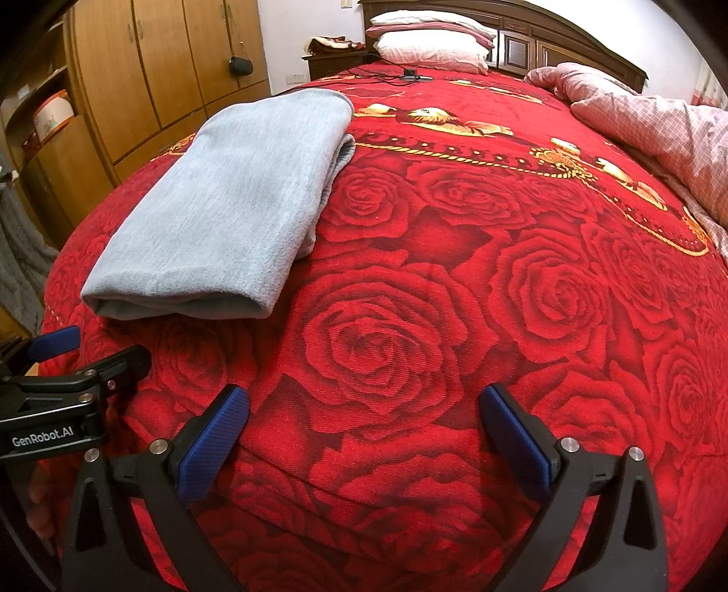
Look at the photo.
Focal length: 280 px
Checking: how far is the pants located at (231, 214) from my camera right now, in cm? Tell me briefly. The camera is separated from the pants located at (231, 214) by 11.4 cm.
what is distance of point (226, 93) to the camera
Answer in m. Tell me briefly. Point (226, 93) has a depth from the camera of 1.445 m.
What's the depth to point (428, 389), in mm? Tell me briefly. The range from the camera to point (428, 389) is 102 mm.
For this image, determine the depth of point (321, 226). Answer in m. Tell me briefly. From the viewpoint of this photo, point (321, 226) is 0.151 m away.
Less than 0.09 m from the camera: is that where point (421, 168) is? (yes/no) No.
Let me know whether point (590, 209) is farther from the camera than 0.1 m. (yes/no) Yes.
